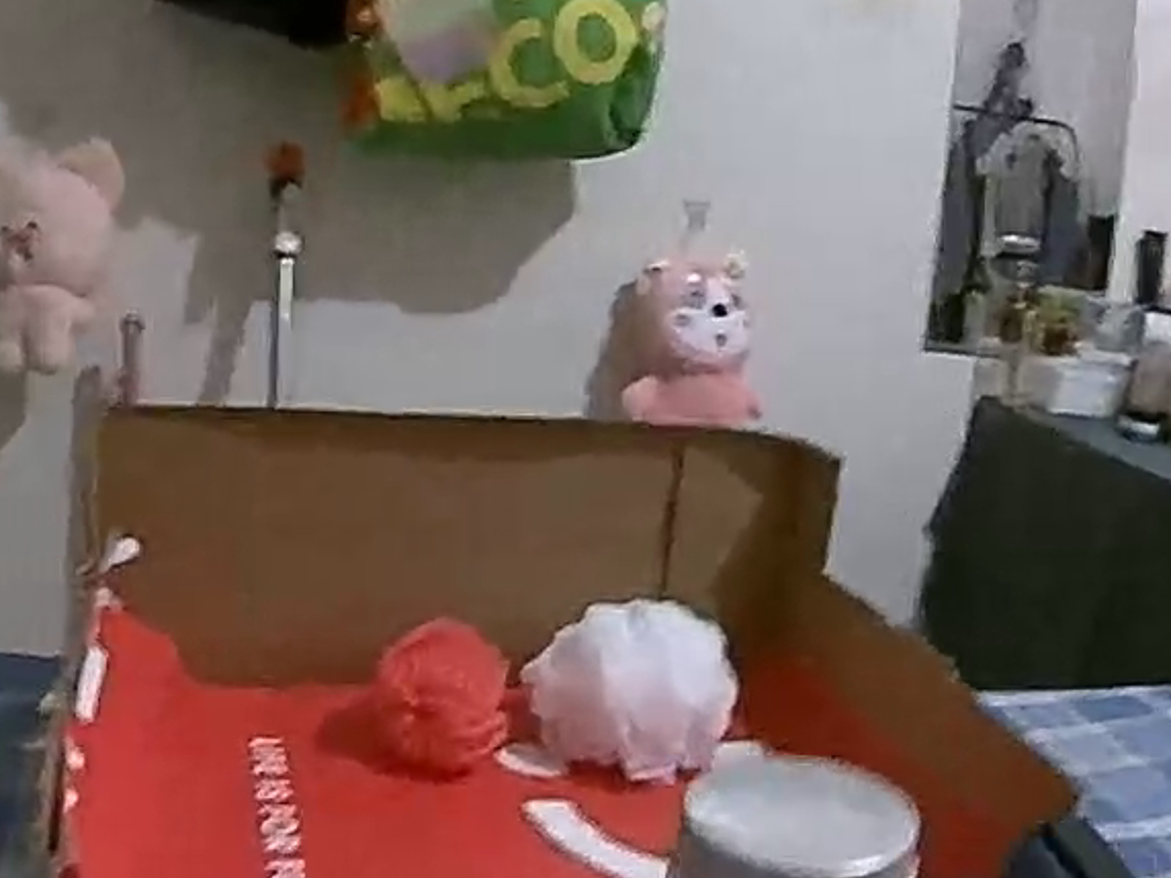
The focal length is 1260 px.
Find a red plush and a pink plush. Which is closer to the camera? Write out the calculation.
Red plush: at (441, 682), depth: about 52.4 cm
Pink plush: at (41, 211), depth: about 125.9 cm
Depths: 52.4 < 125.9
Closer to the camera: red plush
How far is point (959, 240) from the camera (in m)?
1.51
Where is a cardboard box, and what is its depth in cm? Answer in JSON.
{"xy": [236, 848], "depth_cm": 45.4}
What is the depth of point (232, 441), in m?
0.57
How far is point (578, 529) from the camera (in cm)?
61.4
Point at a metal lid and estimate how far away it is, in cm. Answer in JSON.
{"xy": [803, 840], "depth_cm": 26.3}
